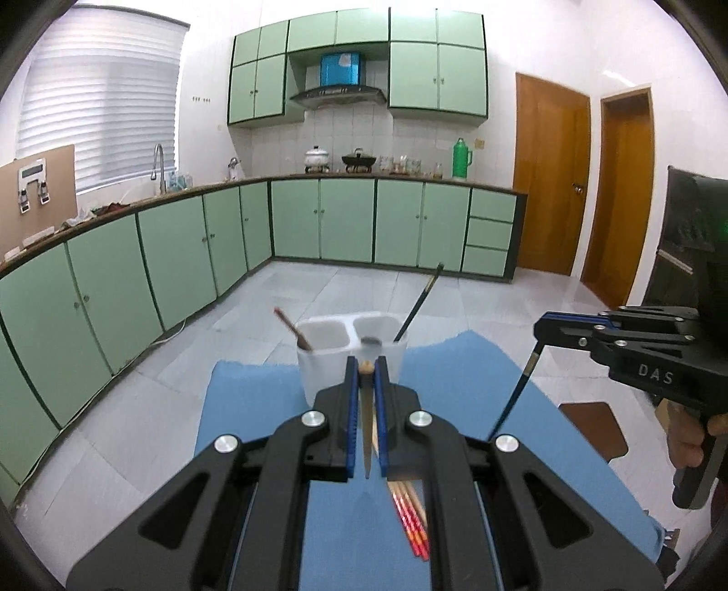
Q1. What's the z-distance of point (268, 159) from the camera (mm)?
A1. 2598 mm

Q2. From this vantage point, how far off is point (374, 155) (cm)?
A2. 240.8 cm

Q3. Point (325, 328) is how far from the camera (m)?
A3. 0.390 m

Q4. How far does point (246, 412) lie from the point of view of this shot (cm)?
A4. 37.4 cm

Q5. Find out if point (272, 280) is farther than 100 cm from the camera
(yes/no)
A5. yes

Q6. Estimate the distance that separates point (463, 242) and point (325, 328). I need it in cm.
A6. 193.9 cm

